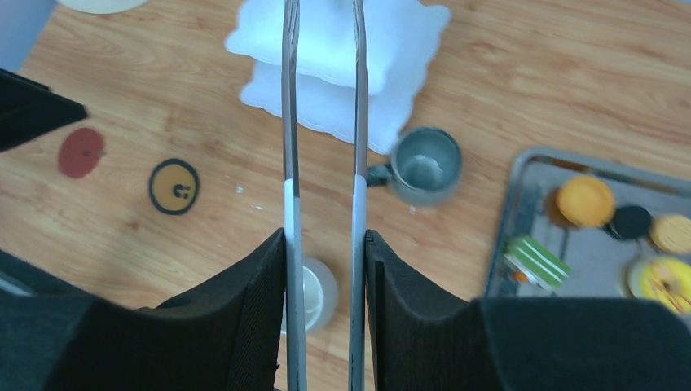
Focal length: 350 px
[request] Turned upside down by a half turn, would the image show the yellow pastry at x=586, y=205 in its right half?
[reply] no
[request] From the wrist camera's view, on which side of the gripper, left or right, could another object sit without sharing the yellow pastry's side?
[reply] left
